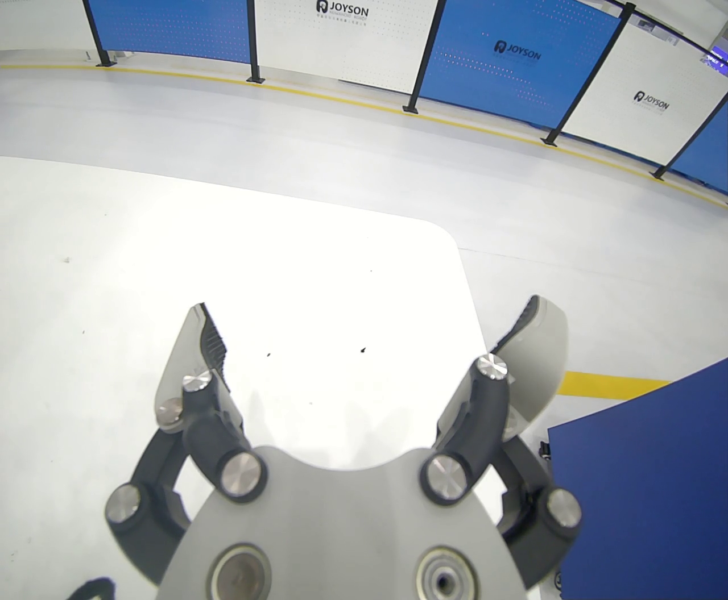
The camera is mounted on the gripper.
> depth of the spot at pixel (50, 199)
343 mm
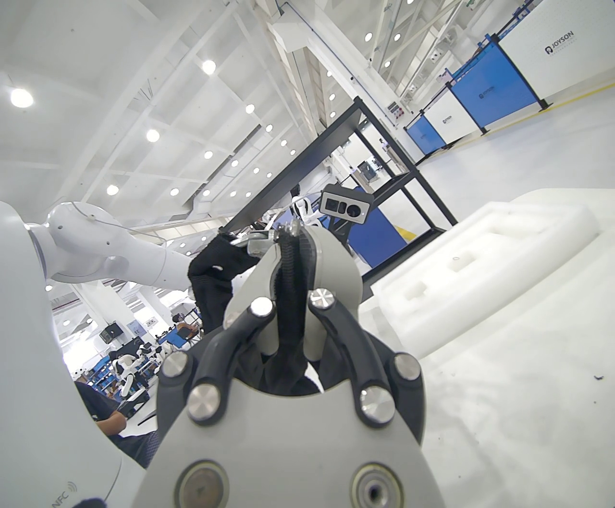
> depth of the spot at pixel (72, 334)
5393 mm
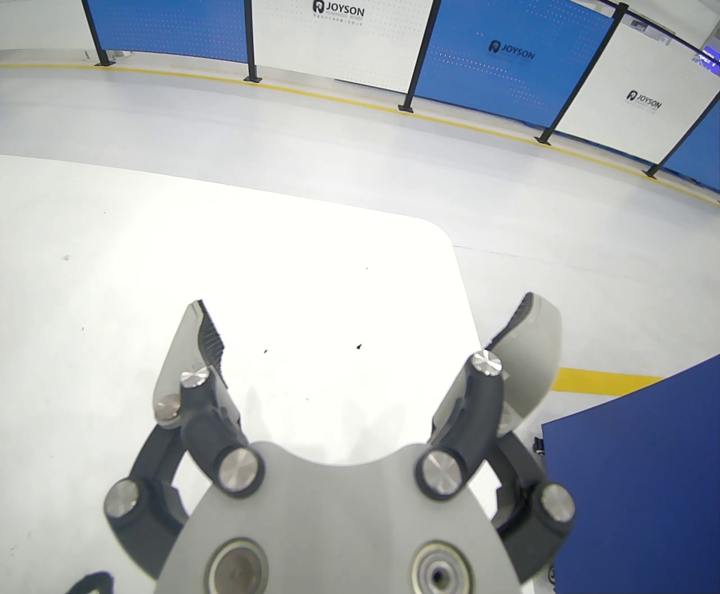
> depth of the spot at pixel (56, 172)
374 mm
